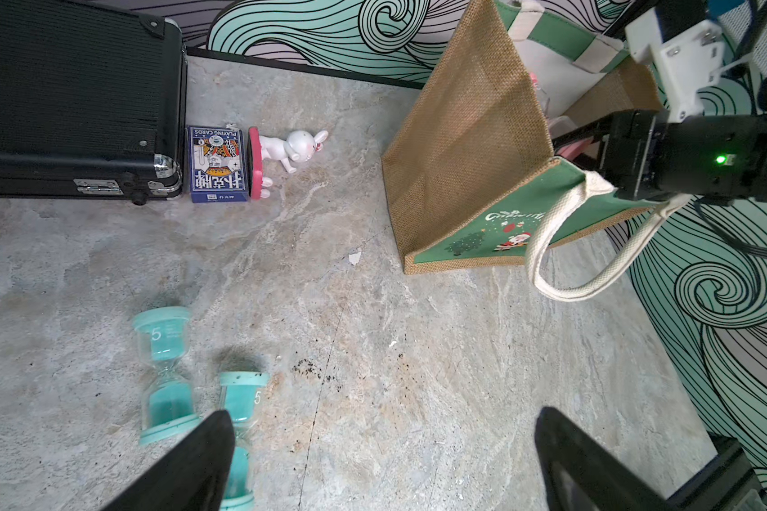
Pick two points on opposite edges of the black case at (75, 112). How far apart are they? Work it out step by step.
Physical size ~ 20.3 cm
Edges: (71, 198), (81, 2)
Apparent size = sqrt((81 - 71)**2 + (198 - 2)**2) = 196 px
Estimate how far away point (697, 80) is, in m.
0.237
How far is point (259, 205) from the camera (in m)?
0.376
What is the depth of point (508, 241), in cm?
43.5
